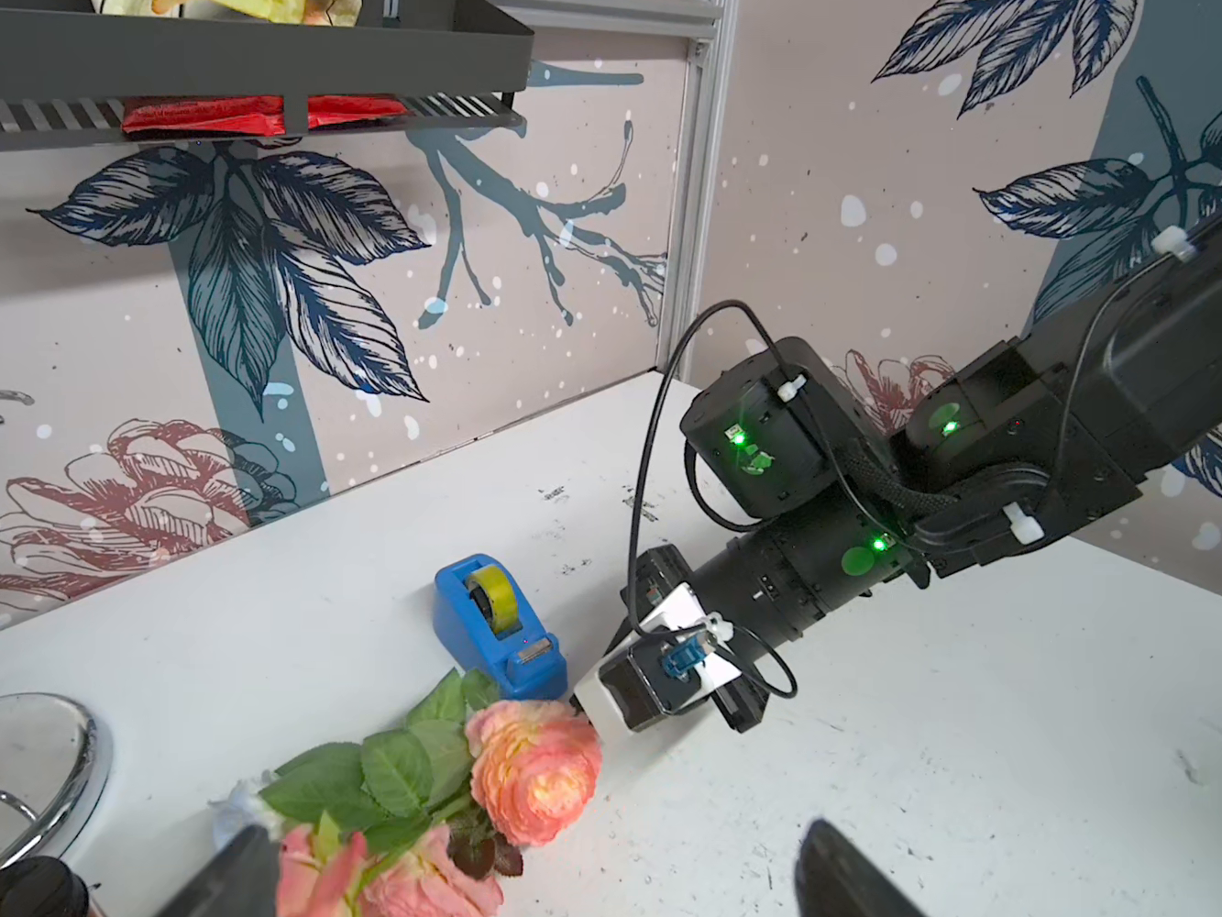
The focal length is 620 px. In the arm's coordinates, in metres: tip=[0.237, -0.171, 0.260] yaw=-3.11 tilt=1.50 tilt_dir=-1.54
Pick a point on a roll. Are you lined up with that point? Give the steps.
Roll: pixel (494, 592)
Where the gripper would land, going straight down: below the image
Error right in the image ≈ -0.026 m
Error up in the image ≈ 0.292 m
Image right, in the arm's axes = (cos(yaw), sin(yaw)) = (cos(-3.11), sin(-3.11)) = (-1.000, -0.032)
Image up, in the arm's axes = (-sin(yaw), cos(yaw)) = (0.032, -1.000)
Move = error right · image right + error up · image up = -0.026 · (-1.000, -0.032) + 0.292 · (0.032, -1.000) = (0.035, -0.291) m
New position = tip + move = (0.237, -0.171) + (0.035, -0.291) = (0.272, -0.462) m
Length of the move = √(0.035² + (-0.291)²) = 0.293 m
Lined up (within 0.02 m)? 0.293 ≥ 0.02, so no
